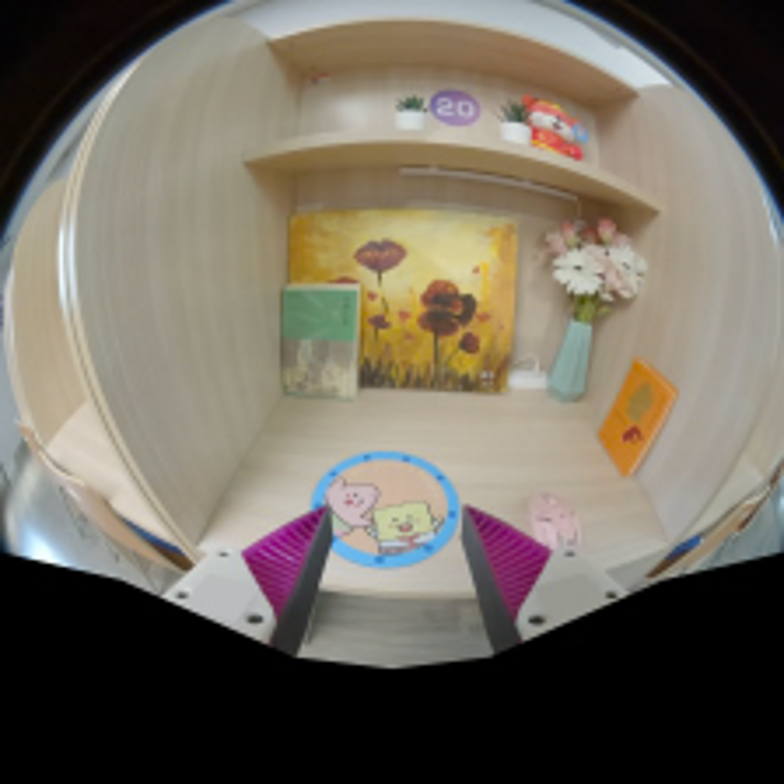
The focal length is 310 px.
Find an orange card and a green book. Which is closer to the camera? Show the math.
Orange card: at (645, 397), depth ≈ 40.0 cm
Green book: at (320, 320), depth ≈ 60.9 cm
Compare the depths: 40.0 < 60.9
Closer to the camera: orange card
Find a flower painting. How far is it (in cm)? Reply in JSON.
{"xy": [435, 285], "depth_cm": 60.4}
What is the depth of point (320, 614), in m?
0.87
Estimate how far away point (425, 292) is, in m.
0.61
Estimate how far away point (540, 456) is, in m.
0.51
